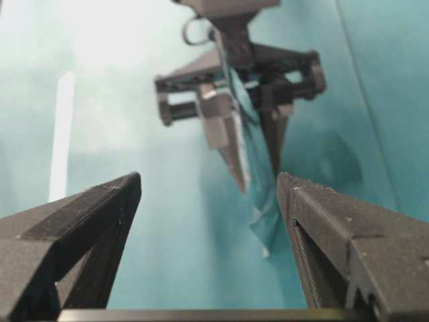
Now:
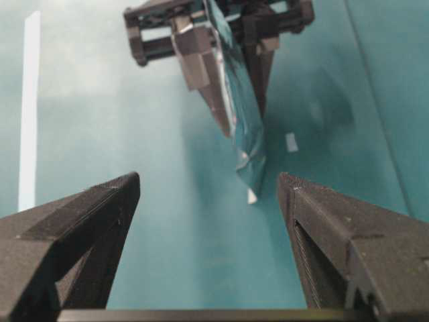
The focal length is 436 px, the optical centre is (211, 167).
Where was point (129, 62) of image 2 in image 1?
[156, 123]
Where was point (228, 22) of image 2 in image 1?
[247, 90]
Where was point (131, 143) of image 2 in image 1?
[153, 197]
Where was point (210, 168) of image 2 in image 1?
[226, 222]
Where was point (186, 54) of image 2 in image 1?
[208, 116]
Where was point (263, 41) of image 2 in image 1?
[279, 107]
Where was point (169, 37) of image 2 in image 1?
[194, 101]
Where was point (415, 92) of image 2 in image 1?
[423, 157]
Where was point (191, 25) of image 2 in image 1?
[214, 92]
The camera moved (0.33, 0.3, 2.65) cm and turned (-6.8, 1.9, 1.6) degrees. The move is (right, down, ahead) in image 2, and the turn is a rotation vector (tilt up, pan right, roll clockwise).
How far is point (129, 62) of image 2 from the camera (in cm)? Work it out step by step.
Same point in image 1: (156, 123)
Lens distortion: small
Corrected for the turn = (156, 123) rotated by (6.8, -1.9, -1.6) degrees = (138, 71)
Shift in x = 138 − 129 = 9 px, too small to triangulate
Estimated depth ≈ 46.2 cm
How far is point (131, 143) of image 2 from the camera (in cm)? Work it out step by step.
Same point in image 1: (153, 197)
Lens distortion: small
Corrected for the turn = (153, 197) rotated by (6.8, -1.9, -1.6) degrees = (138, 147)
Shift in x = 138 − 131 = 7 px, too small to triangulate
Estimated depth ≈ 42.9 cm
